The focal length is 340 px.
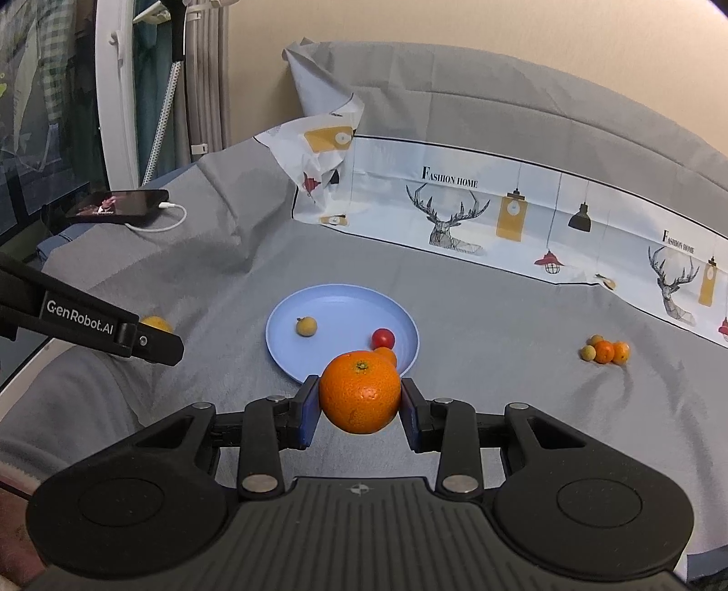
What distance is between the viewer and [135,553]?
3.2cm

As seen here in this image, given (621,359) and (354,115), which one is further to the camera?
(354,115)

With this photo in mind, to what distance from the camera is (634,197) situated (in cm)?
55.1

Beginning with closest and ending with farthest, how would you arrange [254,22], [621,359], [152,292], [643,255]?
[152,292] → [621,359] → [643,255] → [254,22]

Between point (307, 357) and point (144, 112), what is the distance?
3.065 ft

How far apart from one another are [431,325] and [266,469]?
44.1cm

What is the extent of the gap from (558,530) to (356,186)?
31.21 inches

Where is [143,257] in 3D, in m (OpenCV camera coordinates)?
(-0.253, -0.055, 0.334)

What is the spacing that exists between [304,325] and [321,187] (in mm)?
414

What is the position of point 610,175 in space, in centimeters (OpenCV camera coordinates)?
(54.6, -28.4, 55.9)

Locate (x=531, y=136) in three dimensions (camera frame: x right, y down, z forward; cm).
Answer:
(36.1, -35.9, 59.7)

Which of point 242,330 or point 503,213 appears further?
point 503,213

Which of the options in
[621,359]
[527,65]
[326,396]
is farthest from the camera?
[527,65]

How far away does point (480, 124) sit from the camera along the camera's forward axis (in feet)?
2.051

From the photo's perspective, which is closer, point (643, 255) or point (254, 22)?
point (643, 255)

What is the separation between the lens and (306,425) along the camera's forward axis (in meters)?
0.099

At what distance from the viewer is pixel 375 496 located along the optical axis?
54mm

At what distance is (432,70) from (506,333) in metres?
0.573

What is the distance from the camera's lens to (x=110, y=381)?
283 millimetres

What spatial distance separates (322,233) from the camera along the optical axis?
66.9 centimetres

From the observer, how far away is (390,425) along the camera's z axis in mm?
349

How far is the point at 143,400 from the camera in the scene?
0.319 m

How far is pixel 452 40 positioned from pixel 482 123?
287 millimetres
